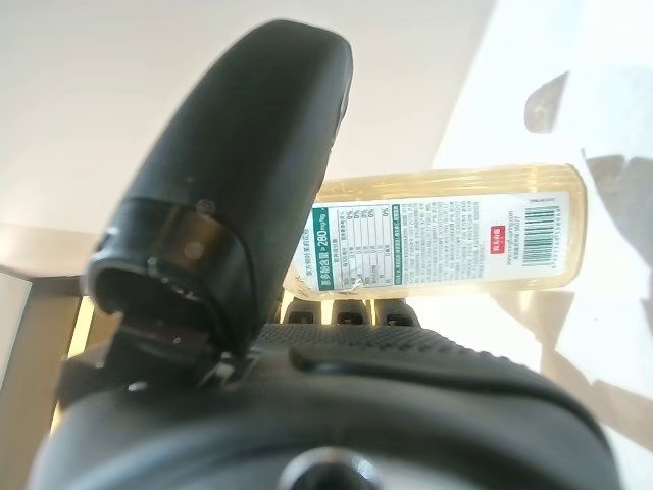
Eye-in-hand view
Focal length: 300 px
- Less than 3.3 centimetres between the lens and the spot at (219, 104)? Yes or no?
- no
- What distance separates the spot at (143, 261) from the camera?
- The spot at (143, 261) has a depth from the camera of 4.8 centimetres.
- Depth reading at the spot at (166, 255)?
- The distance between the lens and the spot at (166, 255) is 4.8 centimetres.
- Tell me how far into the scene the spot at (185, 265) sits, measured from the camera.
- Measured from the camera, the spot at (185, 265) is 4.8 centimetres away.
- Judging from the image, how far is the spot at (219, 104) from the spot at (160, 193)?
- Straight-line distance, the spot at (219, 104) to the spot at (160, 193): 2.1 centimetres.
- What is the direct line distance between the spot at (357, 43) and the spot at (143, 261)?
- The Euclidean distance from the spot at (357, 43) to the spot at (143, 261) measures 23.0 centimetres.
